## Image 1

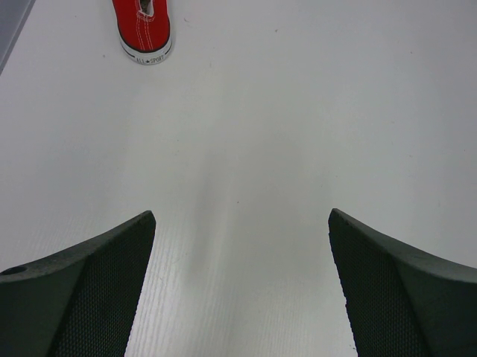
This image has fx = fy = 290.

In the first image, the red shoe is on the left.
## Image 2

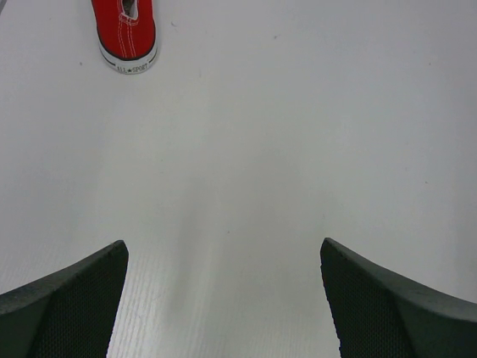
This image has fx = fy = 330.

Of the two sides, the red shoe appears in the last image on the left.
